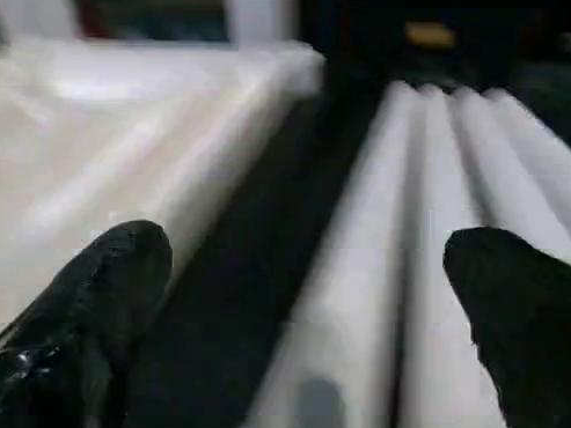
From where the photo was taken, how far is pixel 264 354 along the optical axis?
20.1 centimetres

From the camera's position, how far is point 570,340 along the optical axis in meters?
0.064

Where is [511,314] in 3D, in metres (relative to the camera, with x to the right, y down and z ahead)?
(0.038, 0.017, 0.077)

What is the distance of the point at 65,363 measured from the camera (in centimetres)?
6.2

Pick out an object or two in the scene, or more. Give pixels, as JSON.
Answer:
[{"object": "tubes", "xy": [426, 259]}]

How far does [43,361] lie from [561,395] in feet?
0.234

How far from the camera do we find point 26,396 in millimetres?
55

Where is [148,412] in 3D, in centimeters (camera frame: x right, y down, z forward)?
(-5.4, 7.9, 17.8)

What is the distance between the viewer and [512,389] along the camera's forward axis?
0.076 meters

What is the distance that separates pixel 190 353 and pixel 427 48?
0.602m

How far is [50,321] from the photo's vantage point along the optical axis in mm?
64

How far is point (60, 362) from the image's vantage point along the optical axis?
0.199 feet

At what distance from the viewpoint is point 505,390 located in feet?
0.254

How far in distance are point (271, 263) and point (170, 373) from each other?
0.086m
